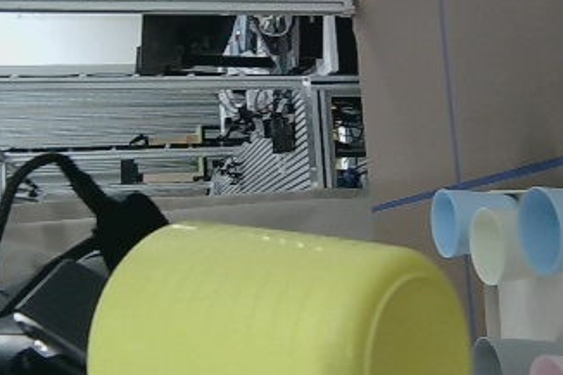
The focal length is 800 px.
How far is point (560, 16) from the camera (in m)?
0.81
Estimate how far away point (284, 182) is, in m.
2.35
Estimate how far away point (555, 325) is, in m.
0.83
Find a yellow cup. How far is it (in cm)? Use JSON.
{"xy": [259, 356], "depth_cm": 19.1}
